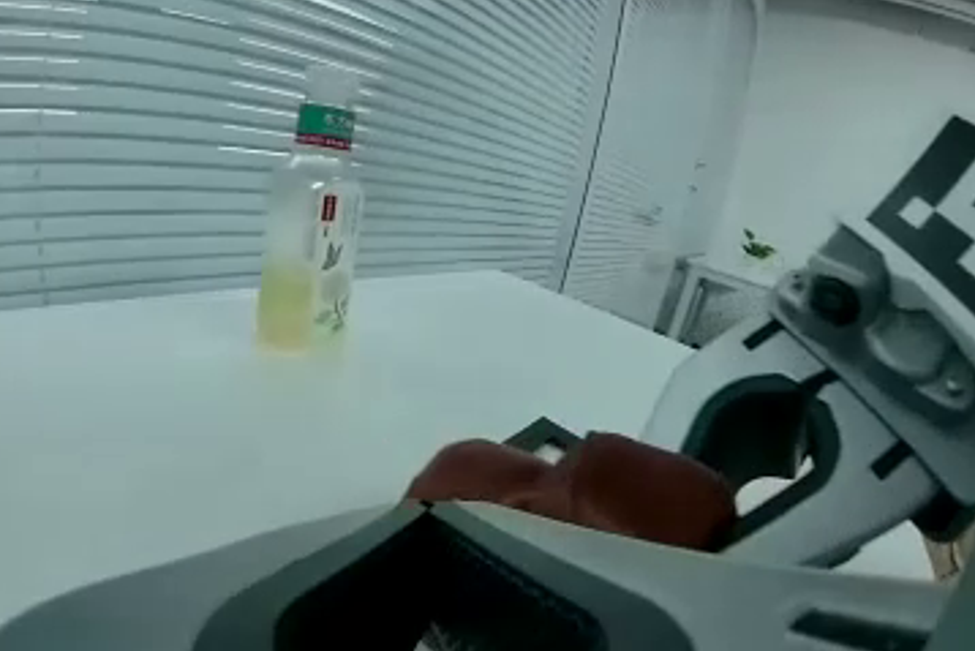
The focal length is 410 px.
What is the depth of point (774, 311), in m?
0.133
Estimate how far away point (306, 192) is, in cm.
27.3
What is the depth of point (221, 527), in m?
0.147
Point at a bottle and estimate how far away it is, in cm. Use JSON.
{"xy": [311, 200], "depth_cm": 27.3}
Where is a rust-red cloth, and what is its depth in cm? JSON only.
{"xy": [619, 486], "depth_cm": 12.6}
